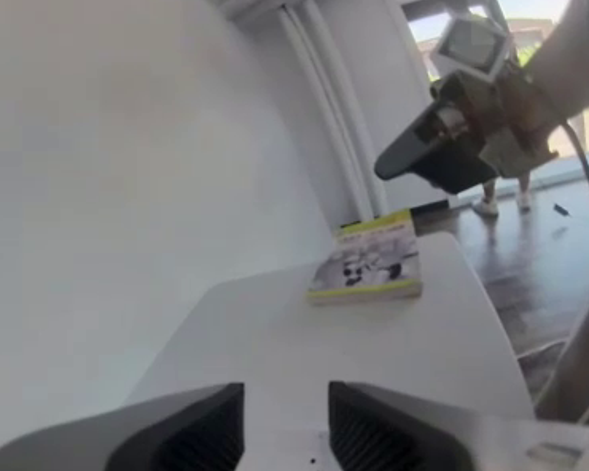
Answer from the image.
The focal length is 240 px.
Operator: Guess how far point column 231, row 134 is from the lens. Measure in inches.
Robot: 38.4 inches
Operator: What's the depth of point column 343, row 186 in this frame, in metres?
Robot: 1.958 metres
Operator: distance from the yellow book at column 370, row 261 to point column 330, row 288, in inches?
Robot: 3.2 inches
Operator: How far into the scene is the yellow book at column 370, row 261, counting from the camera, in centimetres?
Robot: 38.8 centimetres
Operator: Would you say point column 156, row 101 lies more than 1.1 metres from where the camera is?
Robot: no
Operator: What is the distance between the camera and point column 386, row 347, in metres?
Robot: 0.250 metres
